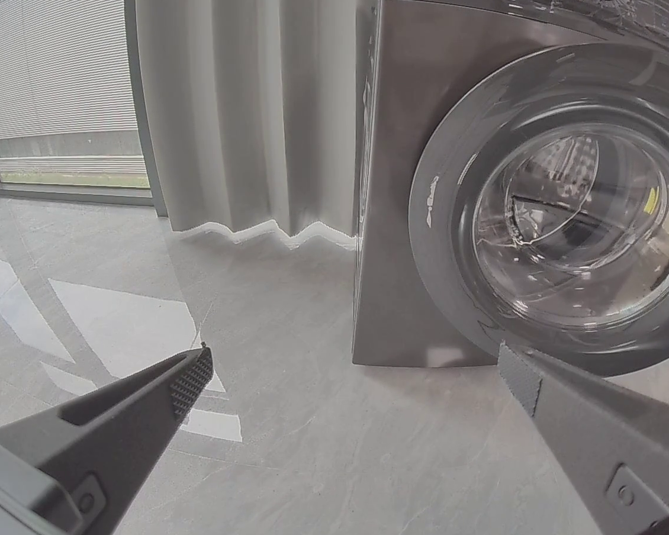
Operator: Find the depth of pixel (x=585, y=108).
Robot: Pixel (x=585, y=108) sits about 12.5 inches away.
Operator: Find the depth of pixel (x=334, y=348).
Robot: Pixel (x=334, y=348) sits about 30.5 inches away.
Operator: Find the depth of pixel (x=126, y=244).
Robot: Pixel (x=126, y=244) sits about 41.5 inches away.
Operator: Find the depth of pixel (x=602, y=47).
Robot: Pixel (x=602, y=47) sits about 10.0 inches away.
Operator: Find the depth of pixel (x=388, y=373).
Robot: Pixel (x=388, y=373) sits about 28.4 inches away.
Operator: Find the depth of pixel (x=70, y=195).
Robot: Pixel (x=70, y=195) sits about 49.2 inches away.
